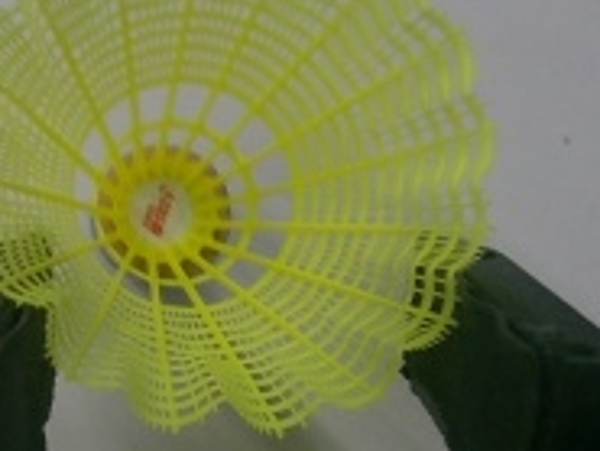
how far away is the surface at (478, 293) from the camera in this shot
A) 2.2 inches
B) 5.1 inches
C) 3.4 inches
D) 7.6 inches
C
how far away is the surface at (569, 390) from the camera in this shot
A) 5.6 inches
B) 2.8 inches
B
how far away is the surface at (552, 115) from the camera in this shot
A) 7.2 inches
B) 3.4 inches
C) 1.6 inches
A
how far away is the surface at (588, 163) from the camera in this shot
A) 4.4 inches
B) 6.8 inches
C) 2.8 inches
B
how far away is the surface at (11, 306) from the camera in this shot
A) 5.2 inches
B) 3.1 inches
B
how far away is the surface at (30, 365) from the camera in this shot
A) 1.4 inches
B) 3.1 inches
B
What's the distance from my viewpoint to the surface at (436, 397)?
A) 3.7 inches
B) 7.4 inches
A
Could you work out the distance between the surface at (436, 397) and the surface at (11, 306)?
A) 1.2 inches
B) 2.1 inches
B
